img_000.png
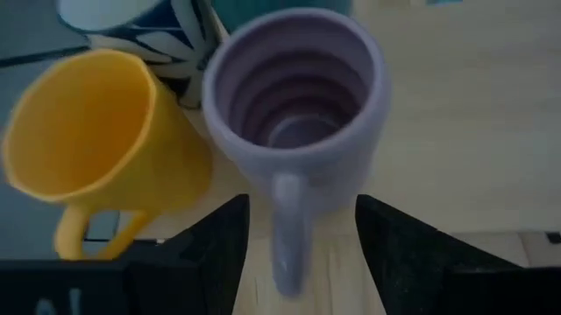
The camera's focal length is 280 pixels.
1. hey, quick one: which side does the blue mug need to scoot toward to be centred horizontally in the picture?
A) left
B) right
B)
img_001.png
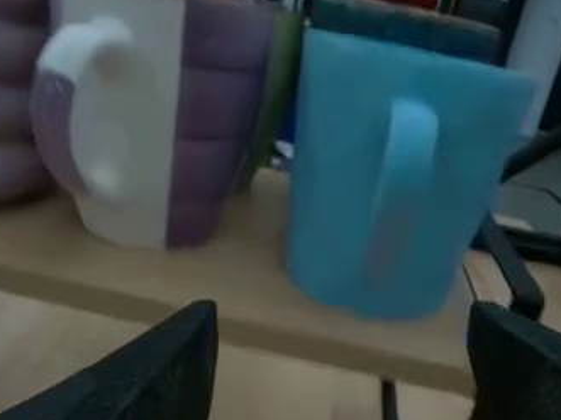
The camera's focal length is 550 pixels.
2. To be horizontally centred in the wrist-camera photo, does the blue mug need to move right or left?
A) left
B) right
A)
